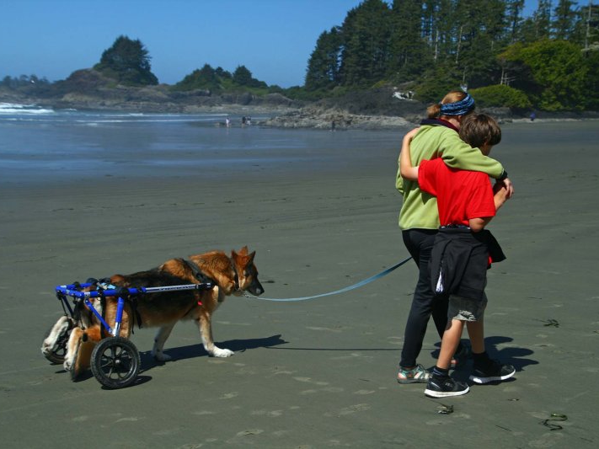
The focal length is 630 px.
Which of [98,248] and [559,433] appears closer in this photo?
[559,433]

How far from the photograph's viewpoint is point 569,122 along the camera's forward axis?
5323 cm

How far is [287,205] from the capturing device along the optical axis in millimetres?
12367

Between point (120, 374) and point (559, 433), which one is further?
point (120, 374)

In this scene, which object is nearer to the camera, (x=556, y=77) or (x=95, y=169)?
(x=95, y=169)

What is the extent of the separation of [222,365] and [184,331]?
1195 millimetres

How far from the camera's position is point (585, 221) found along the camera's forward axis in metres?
10.4

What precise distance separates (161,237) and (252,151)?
58.0 feet

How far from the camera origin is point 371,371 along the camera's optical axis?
4.64m

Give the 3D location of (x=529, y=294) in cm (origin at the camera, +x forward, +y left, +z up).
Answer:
(662, -241, -73)

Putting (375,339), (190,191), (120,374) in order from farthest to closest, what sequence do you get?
(190,191)
(375,339)
(120,374)

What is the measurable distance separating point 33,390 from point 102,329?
1.94ft

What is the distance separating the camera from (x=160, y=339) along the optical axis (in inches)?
199

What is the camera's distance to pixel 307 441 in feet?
11.4

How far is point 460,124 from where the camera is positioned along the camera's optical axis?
4262 mm

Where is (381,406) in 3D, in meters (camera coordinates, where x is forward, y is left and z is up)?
(3.96, -0.51, -1.14)

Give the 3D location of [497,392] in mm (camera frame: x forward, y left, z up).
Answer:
(4204, -1319, -1117)

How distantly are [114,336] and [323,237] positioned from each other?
536 cm

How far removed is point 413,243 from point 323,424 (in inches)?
53.5

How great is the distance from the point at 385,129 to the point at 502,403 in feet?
145

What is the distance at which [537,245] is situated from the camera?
8791 mm

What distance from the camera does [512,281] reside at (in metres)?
7.15

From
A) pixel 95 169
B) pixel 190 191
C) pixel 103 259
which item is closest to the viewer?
pixel 103 259
